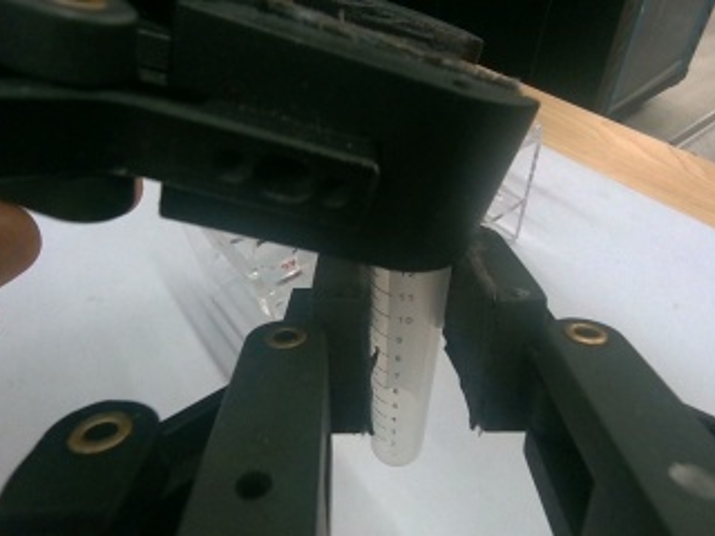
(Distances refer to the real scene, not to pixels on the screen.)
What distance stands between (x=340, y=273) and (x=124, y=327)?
20.7 cm

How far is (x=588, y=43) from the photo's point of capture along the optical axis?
4.055 feet

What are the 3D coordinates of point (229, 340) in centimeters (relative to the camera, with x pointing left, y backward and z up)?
(6.3, -24.2, -3.6)

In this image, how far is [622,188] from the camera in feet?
0.995

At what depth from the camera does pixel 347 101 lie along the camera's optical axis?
4.8 cm

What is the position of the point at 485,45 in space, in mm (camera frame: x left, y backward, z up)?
(-348, -1298, 601)

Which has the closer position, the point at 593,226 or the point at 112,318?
the point at 112,318

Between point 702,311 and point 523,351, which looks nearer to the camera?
point 523,351

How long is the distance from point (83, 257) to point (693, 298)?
336 mm

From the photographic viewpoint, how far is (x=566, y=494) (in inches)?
2.63

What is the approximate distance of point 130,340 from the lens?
0.246 meters

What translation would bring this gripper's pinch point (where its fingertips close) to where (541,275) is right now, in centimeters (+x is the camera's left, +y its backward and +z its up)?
(-8.6, -14.5, 0.2)

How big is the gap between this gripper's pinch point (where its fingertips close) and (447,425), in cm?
11.1

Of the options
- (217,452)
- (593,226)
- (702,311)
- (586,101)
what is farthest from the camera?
(586,101)

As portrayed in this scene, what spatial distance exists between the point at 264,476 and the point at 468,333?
0.153ft

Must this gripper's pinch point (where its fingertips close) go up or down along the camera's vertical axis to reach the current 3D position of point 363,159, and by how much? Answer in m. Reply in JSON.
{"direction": "up", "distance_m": 0.018}

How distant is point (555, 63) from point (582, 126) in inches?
40.45

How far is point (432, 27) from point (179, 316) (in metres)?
0.219

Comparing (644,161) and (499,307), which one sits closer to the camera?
(499,307)

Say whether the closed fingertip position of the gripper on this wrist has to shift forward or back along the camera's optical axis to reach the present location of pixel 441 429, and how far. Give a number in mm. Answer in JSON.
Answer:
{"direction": "forward", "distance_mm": 89}

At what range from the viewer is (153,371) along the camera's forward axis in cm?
23.2

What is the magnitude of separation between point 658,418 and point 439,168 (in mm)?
38

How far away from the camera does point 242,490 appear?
4.9 centimetres

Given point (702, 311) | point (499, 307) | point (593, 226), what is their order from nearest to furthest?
1. point (499, 307)
2. point (702, 311)
3. point (593, 226)

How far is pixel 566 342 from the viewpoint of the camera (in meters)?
0.070

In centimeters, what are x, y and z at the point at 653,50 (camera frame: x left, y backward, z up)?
(-88.6, -141.4, 65.2)

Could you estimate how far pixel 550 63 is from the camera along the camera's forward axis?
1265mm
